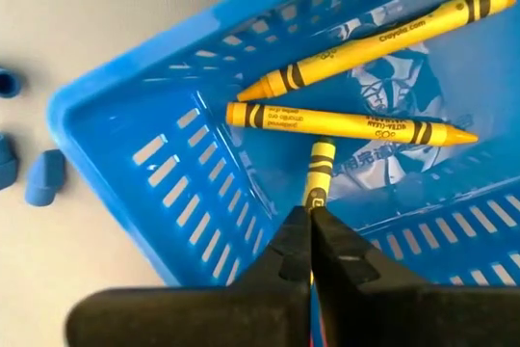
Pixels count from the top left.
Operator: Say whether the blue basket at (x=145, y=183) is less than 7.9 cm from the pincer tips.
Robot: Yes.
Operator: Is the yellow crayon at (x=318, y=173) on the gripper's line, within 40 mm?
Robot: Yes.
